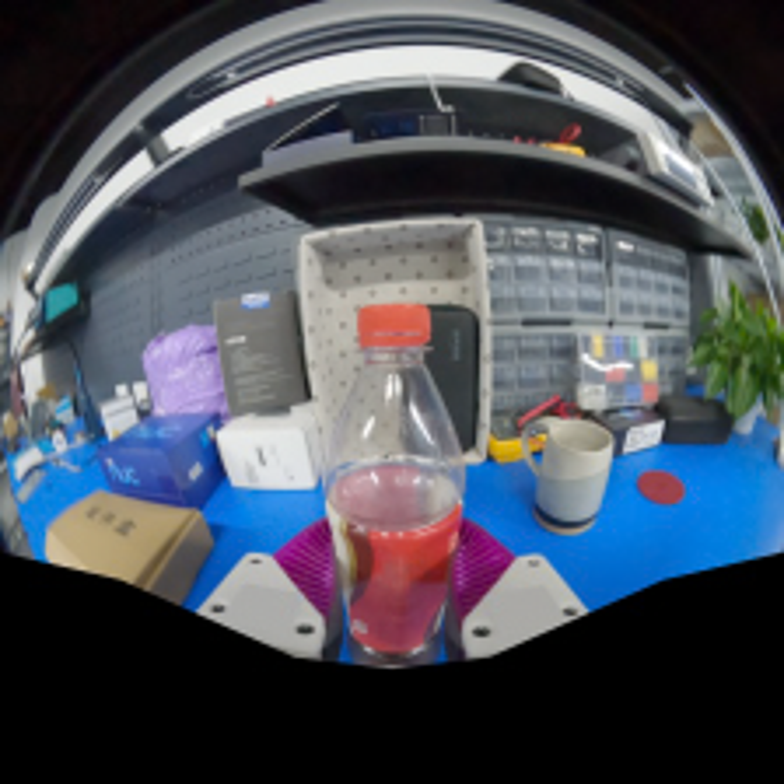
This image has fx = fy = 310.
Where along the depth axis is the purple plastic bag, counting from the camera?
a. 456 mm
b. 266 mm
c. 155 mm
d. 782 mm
a
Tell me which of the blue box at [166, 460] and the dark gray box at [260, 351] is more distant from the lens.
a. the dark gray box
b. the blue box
a
